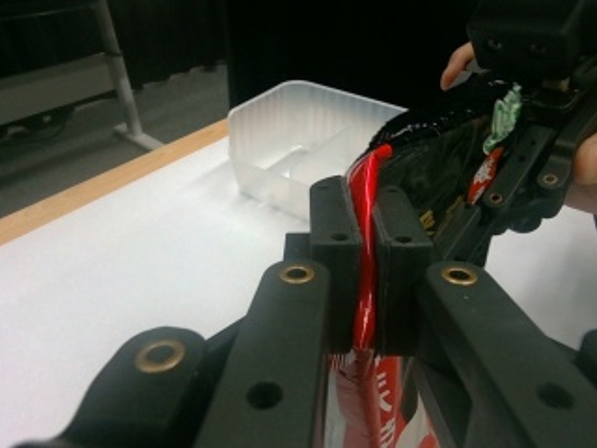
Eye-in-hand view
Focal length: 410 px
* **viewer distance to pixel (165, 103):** 221 centimetres
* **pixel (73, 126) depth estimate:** 200 centimetres
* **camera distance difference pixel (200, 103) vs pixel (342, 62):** 108 centimetres
